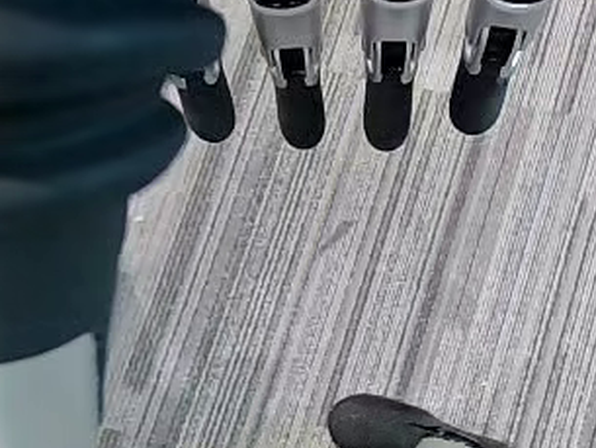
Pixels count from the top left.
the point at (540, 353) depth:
24.0 inches.
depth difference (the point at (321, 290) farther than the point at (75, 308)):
24.1 inches.
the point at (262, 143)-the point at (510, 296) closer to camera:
The point at (510, 296).
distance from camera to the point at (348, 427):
22.9 inches.
